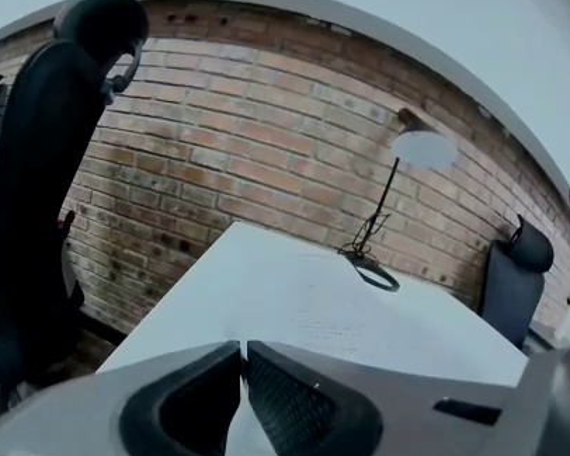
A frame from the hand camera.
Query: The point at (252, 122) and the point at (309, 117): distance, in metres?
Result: around 0.172 m
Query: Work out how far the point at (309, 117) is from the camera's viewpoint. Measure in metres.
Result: around 0.607 m
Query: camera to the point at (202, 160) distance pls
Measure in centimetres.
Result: around 60.3 cm
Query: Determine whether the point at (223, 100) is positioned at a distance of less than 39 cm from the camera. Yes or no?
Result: no
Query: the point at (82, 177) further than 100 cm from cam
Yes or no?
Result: no
